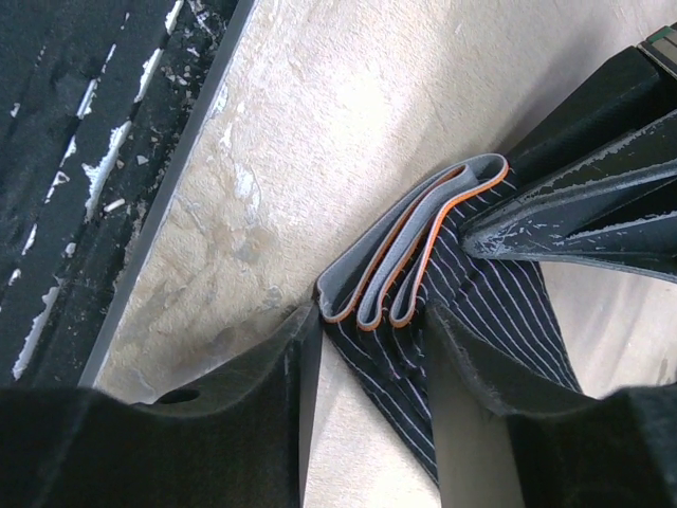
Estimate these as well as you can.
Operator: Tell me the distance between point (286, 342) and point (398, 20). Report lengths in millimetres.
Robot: About 105 millimetres
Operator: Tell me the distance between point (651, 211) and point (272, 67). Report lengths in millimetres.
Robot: About 124 millimetres
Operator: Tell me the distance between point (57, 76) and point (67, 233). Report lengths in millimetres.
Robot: About 34 millimetres
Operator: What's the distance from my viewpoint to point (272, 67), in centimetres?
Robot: About 12.8 centimetres
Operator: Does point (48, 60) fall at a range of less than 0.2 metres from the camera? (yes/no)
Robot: Yes
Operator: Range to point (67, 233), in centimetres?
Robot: About 11.2 centimetres
